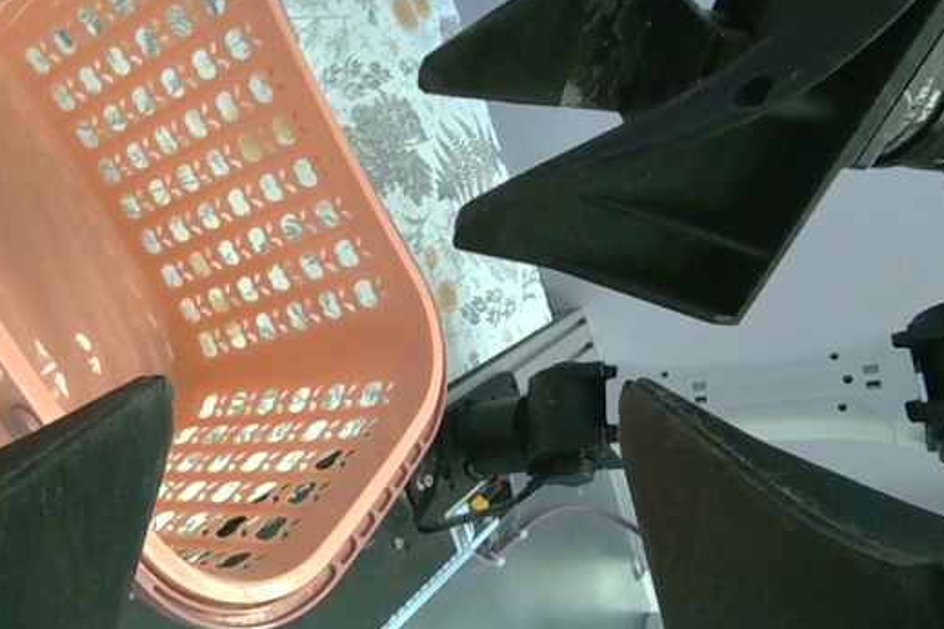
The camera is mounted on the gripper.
Prompt: What lateral offset do the fingertips have to make up to be aligned with the basket at (37, 188)? Use a full sentence.
Response: The left-right offset of the basket at (37, 188) with respect to the end effector is 7.7 inches to the left.

Prompt: Determine the axial distance between the fingertips and the basket at (37, 188). Use a full sentence.
Response: The forward distance from the fingertips along the approach axis to the basket at (37, 188) is 9.0 inches.

